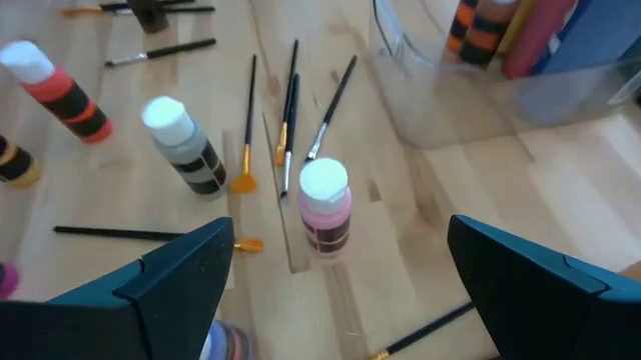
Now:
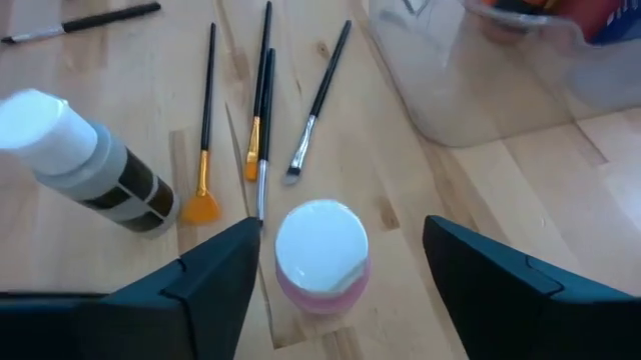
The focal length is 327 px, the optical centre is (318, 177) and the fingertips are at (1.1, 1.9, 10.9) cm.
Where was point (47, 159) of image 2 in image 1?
[168, 136]
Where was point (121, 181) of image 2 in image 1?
[202, 154]
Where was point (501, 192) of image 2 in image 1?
[456, 181]
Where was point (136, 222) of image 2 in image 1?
[202, 186]
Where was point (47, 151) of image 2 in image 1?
[171, 131]
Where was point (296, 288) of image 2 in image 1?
[308, 199]
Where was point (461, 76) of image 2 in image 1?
[428, 98]
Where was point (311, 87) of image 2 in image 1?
[325, 103]
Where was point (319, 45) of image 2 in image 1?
[332, 72]
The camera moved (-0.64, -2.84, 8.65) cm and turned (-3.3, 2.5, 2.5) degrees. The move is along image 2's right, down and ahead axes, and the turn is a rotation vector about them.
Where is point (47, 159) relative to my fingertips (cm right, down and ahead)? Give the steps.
Match in image 1: (168, 136)
Lens distortion: small
With the camera's turn undone = (168, 136) rotated by (3.3, -2.5, -2.5) degrees = (147, 123)
Parallax in x = 147 − 47 = 100 px
Pixels from centre = 147 − 318 = -171 px
Depth = (focal length × move right − pixels from centre × move ahead) / parallax = (327 × (-0.64) − (-171) × 8.65) / 100 = (-209.28 − (-1479.15)) / 100 = 1269.87 / 100 = 12.7 cm
Right of the camera ≈ -10.7 cm
Down from the camera ≈ -0.7 cm
Offset = (right, down, depth) − fingertips = (-10.7, -0.7, 12.7) − (1.1, 1.9, 10.9) = (-11.8, -2.6, 1.8) cm
If I closed now, would that point be between the fingertips? no
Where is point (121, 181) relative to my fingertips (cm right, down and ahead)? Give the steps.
Match in image 1: (202, 154)
Lens distortion: small
With the camera's turn undone = (202, 154) rotated by (3.3, -2.5, -2.5) degrees = (184, 140)
Parallax in x = 184 − 121 = 63 px
Pixels from centre = 184 − 318 = -134 px
Depth = (focal length × move right − pixels from centre × move ahead) / parallax = (327 × (-0.64) − (-134) × 8.65) / 63 = (-209.28 − (-1159.1)) / 63 = 949.82 / 63 = 15.1 cm
Right of the camera = (x − centre x) × depth / focal length = (121 − 318) × 15.1 / 327 = -9.1 cm
Down from the camera = (y − centre y) × depth / focal length = (181 − 177) × 15.1 / 327 = 0.2 cm
Offset = (right, down, depth) − fingertips = (-9.1, 0.2, 15.1) − (1.1, 1.9, 10.9) = (-10.2, -1.7, 4.2) cm
If I closed now, would that point be between the fingertips? no
